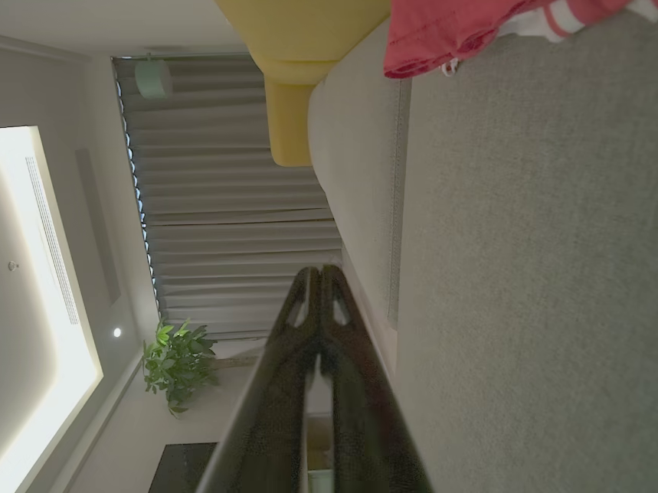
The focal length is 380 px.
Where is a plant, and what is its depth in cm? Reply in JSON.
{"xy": [178, 357], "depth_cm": 329.4}
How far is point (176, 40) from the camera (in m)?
2.657
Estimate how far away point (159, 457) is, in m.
2.822
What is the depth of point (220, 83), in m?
3.405
